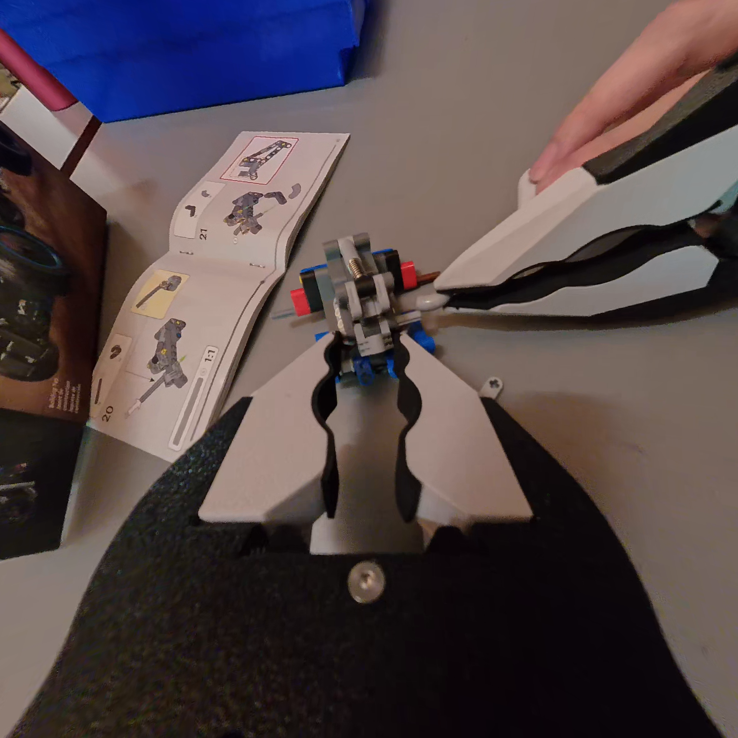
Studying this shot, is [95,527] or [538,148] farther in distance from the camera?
[538,148]

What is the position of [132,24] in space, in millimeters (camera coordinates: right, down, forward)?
(-183, -268, 240)

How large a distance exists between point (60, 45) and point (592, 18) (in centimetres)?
43.4

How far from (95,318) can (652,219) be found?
0.314m

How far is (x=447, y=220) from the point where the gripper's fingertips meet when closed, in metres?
0.108

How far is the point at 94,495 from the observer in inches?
7.03

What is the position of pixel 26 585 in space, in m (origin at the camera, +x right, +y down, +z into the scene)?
(-0.184, 0.117, 0.167)

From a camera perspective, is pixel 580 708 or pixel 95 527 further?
pixel 95 527

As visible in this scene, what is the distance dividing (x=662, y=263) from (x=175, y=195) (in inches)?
12.92

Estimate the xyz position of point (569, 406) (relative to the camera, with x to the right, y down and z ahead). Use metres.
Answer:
(0.097, 0.018, 0.149)

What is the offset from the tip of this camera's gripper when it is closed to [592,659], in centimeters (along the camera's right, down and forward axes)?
(3.0, 5.4, -11.0)

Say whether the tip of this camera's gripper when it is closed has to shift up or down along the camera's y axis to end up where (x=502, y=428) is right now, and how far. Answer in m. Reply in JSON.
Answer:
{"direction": "down", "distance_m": 0.031}

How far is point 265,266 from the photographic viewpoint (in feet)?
0.700

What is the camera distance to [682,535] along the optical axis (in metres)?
0.124

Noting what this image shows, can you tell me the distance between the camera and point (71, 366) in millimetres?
194

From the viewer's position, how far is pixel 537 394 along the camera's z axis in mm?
154

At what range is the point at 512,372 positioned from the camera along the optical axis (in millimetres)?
160

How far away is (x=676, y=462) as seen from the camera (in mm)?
133

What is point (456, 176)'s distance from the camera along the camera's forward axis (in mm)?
213

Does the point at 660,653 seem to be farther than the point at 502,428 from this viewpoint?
No

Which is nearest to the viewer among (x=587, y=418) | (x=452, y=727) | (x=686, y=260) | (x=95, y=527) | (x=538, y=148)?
(x=452, y=727)

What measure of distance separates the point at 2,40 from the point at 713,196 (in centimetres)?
56.8

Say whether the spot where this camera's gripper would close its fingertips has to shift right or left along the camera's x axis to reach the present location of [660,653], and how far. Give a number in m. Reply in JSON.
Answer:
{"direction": "right", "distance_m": 0.043}

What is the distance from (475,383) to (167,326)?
195 mm

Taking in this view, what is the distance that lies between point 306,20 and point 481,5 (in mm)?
168

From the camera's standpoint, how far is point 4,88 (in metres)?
1.936

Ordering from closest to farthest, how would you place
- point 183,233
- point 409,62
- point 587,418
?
point 587,418
point 183,233
point 409,62
